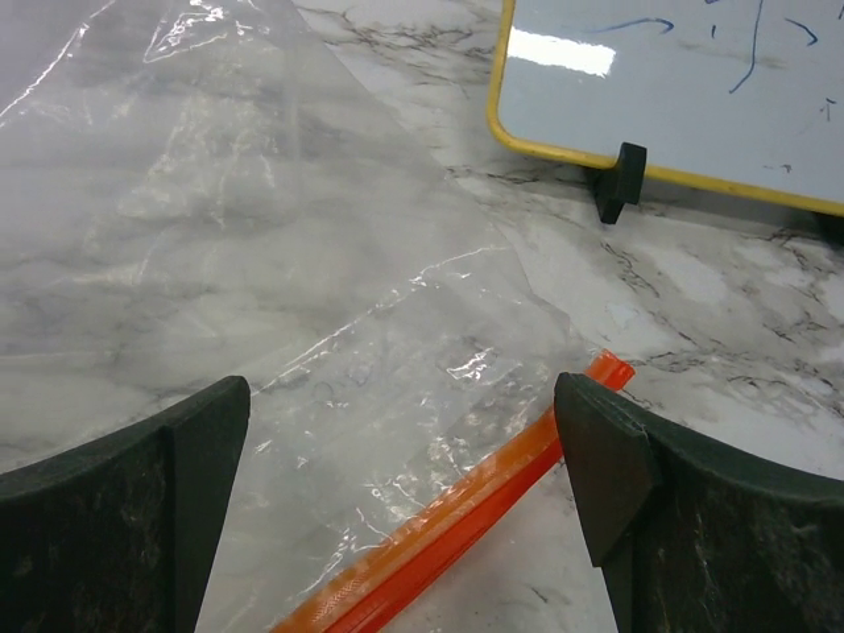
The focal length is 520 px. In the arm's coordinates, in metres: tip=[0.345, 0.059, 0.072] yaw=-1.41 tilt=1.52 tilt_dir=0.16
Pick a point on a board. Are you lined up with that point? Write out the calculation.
Board: at (686, 79)
Going straight down, the gripper lands at: (384, 461)
Offset right in the picture ~ 0.152 m
Offset up in the picture ~ 0.195 m
Picture right, in the arm's axes = (cos(yaw), sin(yaw)) = (cos(-1.41), sin(-1.41)) = (0.160, -0.987)
Picture up, in the arm's axes = (-sin(yaw), cos(yaw)) = (0.987, 0.160)
Move = offset right * picture right + offset up * picture up = 0.152 * (0.160, -0.987) + 0.195 * (0.987, 0.160) = (0.217, -0.119) m
Goal = tip + move = (0.345, 0.059) + (0.217, -0.119) = (0.562, -0.060) m
Distance to move = sqrt(0.217**2 + (-0.119)**2) = 0.247 m
Lined up (within 0.02 m)? 0.247 >= 0.02, so no
